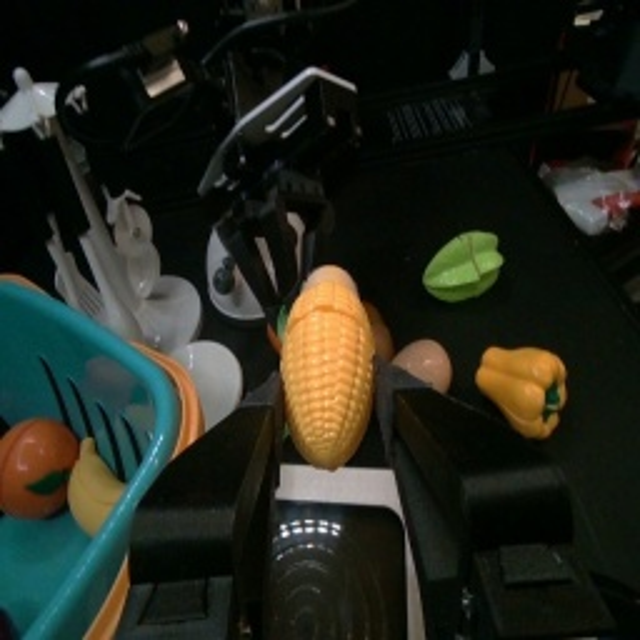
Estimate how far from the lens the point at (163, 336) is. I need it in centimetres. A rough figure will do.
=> 40 cm
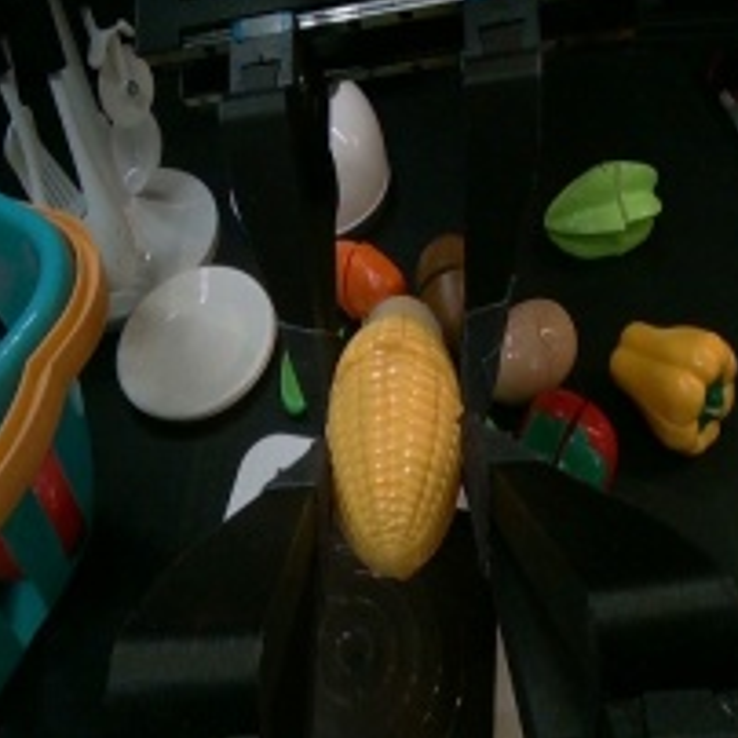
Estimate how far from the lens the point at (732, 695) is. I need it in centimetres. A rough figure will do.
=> 7 cm
